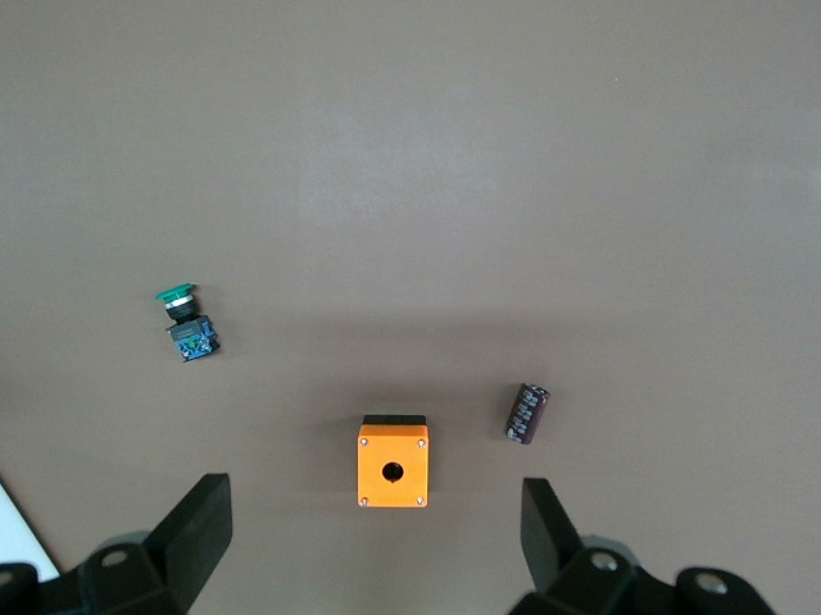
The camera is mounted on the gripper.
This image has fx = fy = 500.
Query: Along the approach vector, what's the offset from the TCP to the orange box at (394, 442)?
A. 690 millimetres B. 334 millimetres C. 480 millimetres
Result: B. 334 millimetres
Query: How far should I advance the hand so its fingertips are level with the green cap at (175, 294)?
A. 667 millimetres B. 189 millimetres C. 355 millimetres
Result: C. 355 millimetres
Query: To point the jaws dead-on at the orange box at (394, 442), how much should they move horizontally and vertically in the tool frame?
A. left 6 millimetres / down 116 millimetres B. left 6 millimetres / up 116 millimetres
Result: A. left 6 millimetres / down 116 millimetres
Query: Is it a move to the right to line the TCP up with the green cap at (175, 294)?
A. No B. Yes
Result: A. No
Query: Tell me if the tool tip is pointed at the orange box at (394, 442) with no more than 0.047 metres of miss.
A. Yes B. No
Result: B. No
